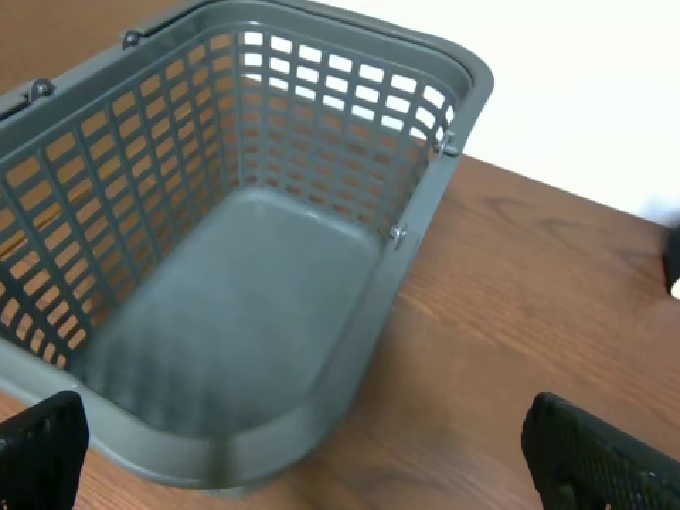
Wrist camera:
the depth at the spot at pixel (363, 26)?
45.2 cm
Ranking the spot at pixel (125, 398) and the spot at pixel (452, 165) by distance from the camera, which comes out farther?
the spot at pixel (125, 398)
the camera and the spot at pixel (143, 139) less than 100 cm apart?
yep
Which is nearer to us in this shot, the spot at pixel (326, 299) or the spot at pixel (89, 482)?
the spot at pixel (89, 482)
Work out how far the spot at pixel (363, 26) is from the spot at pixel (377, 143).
12.2 cm
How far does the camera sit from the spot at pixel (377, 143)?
52.0 cm
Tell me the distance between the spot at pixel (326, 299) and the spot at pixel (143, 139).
26.5 cm
